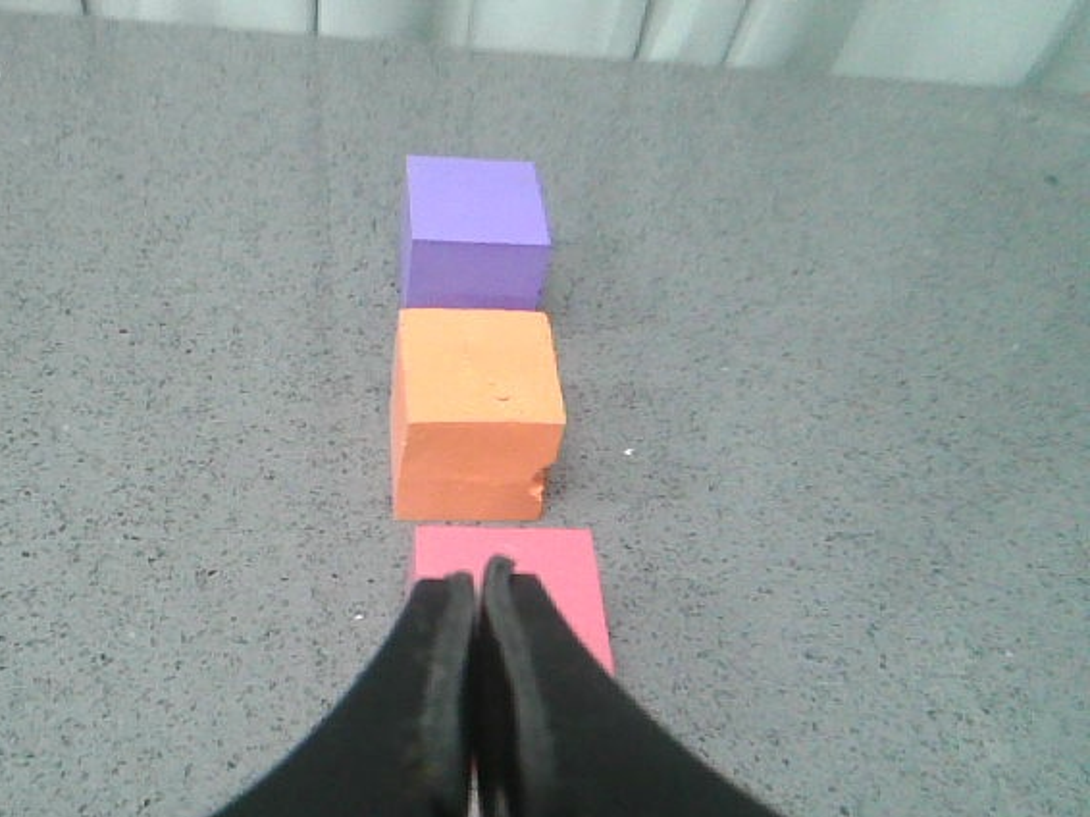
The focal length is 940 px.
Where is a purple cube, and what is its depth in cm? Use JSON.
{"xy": [476, 239], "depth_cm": 40.9}
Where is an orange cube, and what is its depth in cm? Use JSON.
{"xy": [480, 419], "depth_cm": 34.0}
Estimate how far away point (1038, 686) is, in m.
0.366
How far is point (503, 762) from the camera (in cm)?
9.1
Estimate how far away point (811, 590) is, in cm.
38.3
